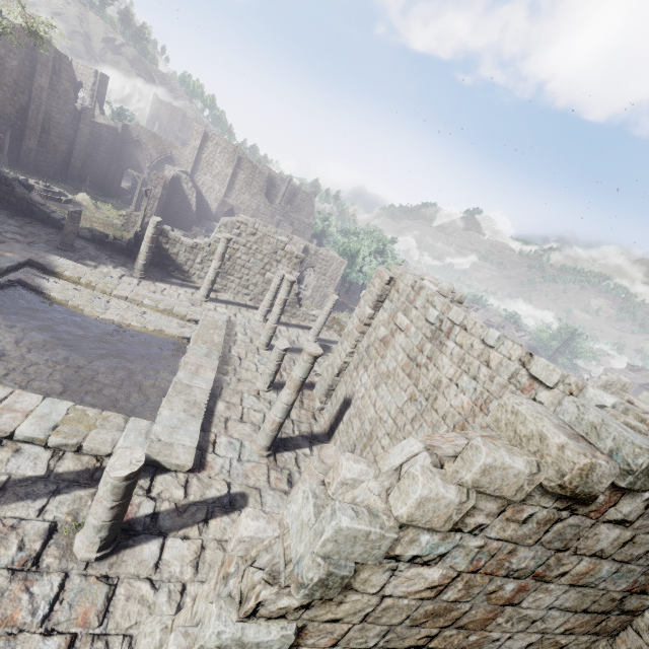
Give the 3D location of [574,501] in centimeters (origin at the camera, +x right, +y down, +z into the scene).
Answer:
(202, 143, 262)

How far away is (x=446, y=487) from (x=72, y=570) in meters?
7.13

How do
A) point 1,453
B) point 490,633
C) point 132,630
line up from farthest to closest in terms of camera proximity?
1. point 1,453
2. point 132,630
3. point 490,633

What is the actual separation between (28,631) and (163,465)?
3479 millimetres

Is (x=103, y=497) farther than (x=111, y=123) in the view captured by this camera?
No

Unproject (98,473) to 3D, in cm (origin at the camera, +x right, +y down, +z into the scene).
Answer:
(-517, 340, 743)

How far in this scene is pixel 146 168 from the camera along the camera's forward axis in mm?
43781

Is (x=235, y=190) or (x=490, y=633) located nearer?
(x=490, y=633)

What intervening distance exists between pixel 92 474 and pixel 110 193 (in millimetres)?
48151

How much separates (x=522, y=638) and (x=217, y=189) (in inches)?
2044

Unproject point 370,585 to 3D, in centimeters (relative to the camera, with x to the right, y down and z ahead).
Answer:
(37, 209, 260)

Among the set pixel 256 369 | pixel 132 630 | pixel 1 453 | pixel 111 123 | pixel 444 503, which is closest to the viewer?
pixel 444 503

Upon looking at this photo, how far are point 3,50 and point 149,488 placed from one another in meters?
42.1

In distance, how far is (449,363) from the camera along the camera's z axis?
8.38m

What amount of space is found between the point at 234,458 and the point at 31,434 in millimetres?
4797

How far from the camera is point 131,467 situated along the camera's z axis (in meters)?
5.56

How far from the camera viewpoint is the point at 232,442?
33.4ft

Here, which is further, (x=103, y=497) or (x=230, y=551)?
(x=103, y=497)

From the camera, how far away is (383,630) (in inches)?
116

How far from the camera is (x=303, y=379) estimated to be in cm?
955

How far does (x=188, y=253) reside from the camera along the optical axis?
65.0 ft

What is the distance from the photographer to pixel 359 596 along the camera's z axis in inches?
104

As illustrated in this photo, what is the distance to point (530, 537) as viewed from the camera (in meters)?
2.71
